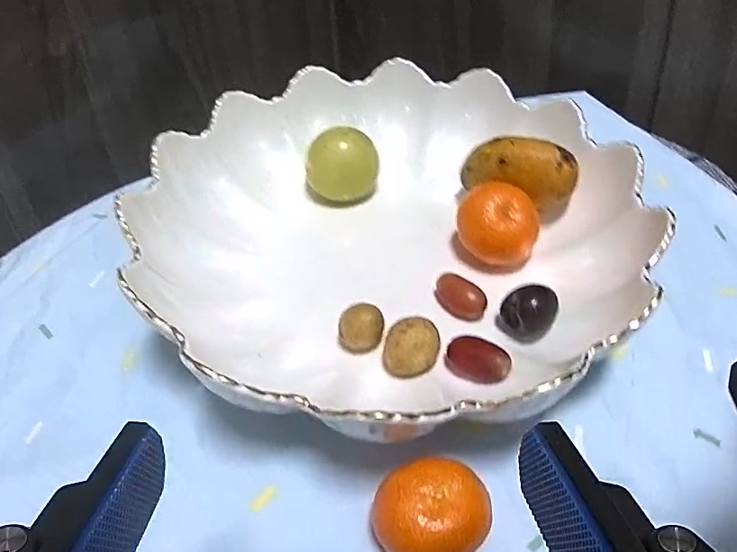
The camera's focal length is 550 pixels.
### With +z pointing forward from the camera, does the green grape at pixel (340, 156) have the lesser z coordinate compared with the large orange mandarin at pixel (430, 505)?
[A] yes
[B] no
[B]

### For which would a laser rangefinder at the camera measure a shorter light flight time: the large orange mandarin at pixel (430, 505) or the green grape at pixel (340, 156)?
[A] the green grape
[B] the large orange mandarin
[B]

